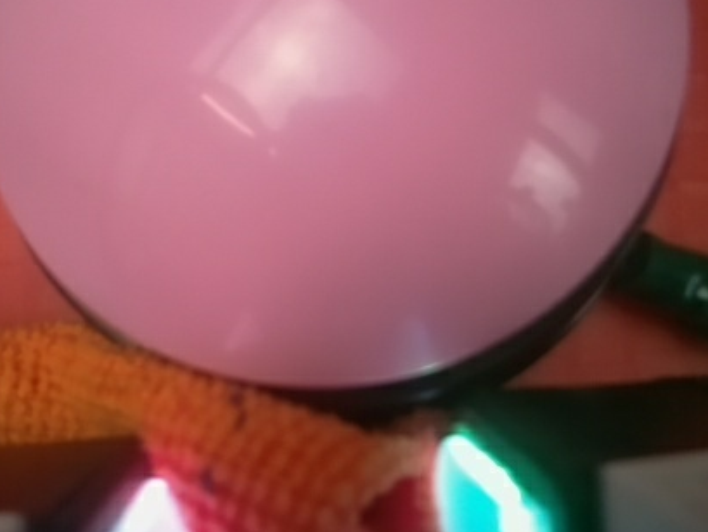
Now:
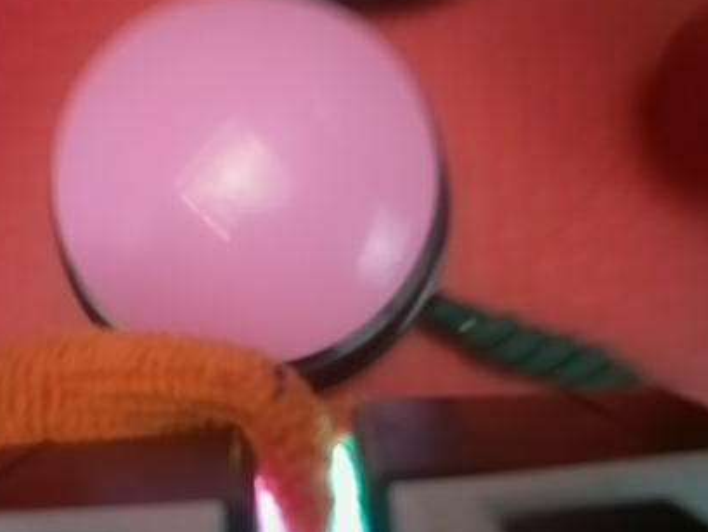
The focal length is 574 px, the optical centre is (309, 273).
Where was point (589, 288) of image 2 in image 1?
out of view
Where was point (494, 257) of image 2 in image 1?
out of view
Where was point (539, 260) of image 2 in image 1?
out of view
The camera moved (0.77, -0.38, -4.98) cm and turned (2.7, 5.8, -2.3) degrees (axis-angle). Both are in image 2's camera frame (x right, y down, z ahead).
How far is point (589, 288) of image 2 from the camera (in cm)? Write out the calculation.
Match in image 1: out of view, so can't triangulate
Depth by eye ≈ 13.6 cm
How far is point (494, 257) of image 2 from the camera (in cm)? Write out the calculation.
Match in image 1: out of view, so can't triangulate
Depth by eye ≈ 13.6 cm
